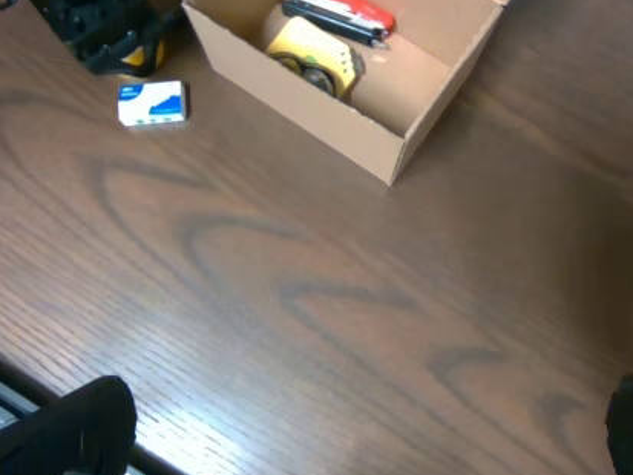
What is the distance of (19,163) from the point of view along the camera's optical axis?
440 mm

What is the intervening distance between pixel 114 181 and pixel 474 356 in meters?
0.333

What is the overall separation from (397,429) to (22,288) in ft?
1.044

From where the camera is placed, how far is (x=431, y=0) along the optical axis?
0.392 metres

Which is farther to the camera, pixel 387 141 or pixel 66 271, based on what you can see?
pixel 66 271

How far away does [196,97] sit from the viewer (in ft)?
1.476

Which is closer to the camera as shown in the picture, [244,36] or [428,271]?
[428,271]

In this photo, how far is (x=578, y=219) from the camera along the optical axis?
41.7 centimetres

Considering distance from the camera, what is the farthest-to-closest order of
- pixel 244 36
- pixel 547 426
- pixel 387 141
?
pixel 244 36, pixel 547 426, pixel 387 141

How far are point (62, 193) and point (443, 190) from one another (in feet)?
1.057

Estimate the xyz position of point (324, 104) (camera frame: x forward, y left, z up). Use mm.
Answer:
(359, -6, 96)

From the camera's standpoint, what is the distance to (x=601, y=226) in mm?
415

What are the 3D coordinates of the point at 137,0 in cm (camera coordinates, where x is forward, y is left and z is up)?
(36.0, 12.5, 16.7)

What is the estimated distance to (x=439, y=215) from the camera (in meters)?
0.421

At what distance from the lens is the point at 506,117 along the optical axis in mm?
439

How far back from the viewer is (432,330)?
40.1 cm

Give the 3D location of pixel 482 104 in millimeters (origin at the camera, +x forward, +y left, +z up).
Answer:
(442, -152, 122)

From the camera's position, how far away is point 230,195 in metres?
0.429

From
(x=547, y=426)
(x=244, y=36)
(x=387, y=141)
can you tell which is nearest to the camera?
(x=387, y=141)

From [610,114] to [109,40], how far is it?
16.89 inches

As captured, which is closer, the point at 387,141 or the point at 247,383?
the point at 387,141

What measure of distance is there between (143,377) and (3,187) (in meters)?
0.199

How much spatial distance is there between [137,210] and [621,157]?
430 millimetres
